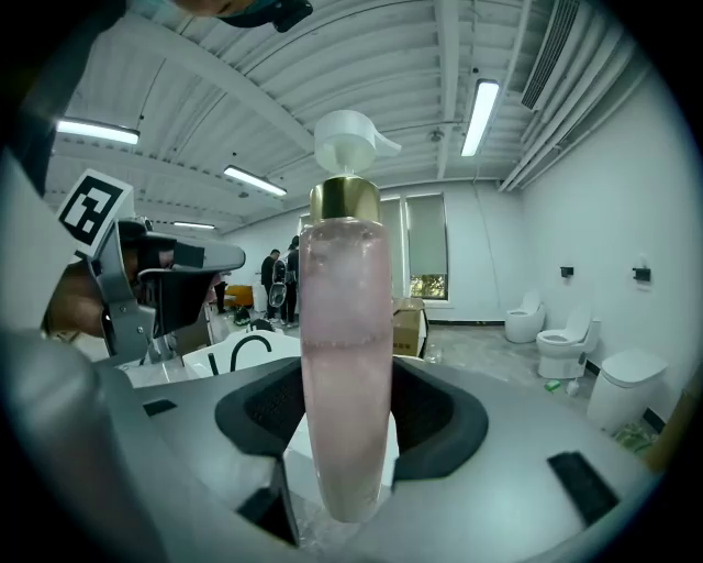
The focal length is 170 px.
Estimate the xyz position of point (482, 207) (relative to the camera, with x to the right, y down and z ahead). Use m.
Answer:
(2.403, -1.295, 2.461)

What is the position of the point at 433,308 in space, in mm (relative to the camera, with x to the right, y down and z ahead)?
(1538, 593, 2945)

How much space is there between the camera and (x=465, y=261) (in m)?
2.669

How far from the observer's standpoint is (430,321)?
2.959 meters

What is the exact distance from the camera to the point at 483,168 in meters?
2.174

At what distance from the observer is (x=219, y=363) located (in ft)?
3.125

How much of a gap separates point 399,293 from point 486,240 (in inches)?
76.25

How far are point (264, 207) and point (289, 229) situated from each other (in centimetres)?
101.9

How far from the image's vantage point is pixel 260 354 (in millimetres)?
1278

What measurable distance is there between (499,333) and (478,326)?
0.454 meters

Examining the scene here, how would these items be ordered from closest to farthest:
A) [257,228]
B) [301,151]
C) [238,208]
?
[301,151] → [238,208] → [257,228]

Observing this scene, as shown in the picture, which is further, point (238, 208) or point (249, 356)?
point (238, 208)

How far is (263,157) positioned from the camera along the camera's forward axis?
6.672 feet

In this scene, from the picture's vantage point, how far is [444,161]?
1.982 m

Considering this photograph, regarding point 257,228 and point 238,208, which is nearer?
point 238,208

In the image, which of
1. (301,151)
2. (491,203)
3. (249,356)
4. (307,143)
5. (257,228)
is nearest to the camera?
(249,356)

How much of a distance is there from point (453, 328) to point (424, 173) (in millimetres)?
2855

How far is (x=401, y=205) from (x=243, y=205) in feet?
12.724

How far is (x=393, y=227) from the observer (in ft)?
10.652

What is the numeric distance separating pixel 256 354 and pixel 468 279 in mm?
3324

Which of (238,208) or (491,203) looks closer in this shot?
(491,203)

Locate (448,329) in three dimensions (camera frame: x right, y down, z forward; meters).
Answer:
(1.690, 0.916, 2.607)

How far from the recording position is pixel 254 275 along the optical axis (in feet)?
14.942
